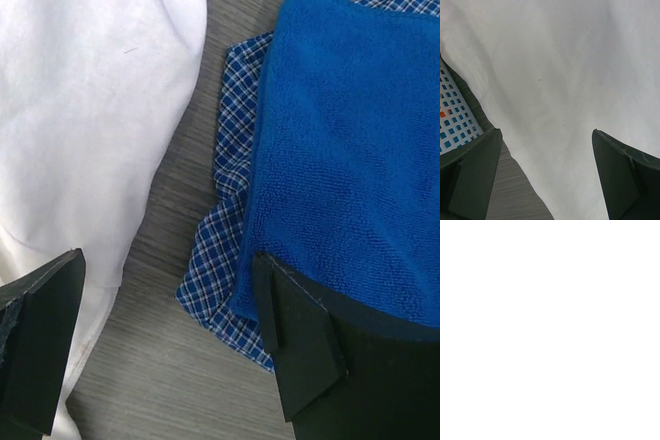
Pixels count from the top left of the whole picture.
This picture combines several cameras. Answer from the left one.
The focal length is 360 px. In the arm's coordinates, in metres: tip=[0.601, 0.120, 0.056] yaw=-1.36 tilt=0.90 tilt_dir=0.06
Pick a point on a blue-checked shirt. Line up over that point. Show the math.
Blue-checked shirt: at (225, 257)
Spot straight below the gripper: (158, 256)
Gap right in the image ~ 0.026 m
Gap up in the image ~ 0.002 m
Image right, in the arm's axes = (cos(yaw), sin(yaw)) = (cos(-1.36), sin(-1.36)) = (0.209, -0.978)
Image up, in the arm's axes = (-sin(yaw), cos(yaw)) = (0.978, 0.209)
Move = gap right * image right + gap up * image up = 0.026 * (0.209, -0.978) + 0.002 * (0.978, 0.209) = (0.007, -0.025) m
Goal = tip + move = (0.601, 0.120) + (0.007, -0.025) = (0.608, 0.095) m
Distance to move = sqrt(0.007**2 + (-0.025)**2) = 0.026 m
Lined up before moving (within 0.02 m)? 0.026 >= 0.02, so no
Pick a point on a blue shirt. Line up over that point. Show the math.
Blue shirt: at (366, 157)
Spot straight below the gripper: (158, 256)
Gap right in the image ~ 0.079 m
Gap up in the image ~ 0.044 m
Image right, in the arm's axes = (cos(yaw), sin(yaw)) = (cos(-1.36), sin(-1.36)) = (0.209, -0.978)
Image up, in the arm's axes = (-sin(yaw), cos(yaw)) = (0.978, 0.209)
Move = gap right * image right + gap up * image up = 0.079 * (0.209, -0.978) + 0.044 * (0.978, 0.209) = (0.060, -0.068) m
Goal = tip + move = (0.601, 0.120) + (0.060, -0.068) = (0.661, 0.052) m
Distance to move = sqrt(0.060**2 + (-0.068)**2) = 0.091 m
Lined up before moving (within 0.02 m)? 0.091 >= 0.02, so no
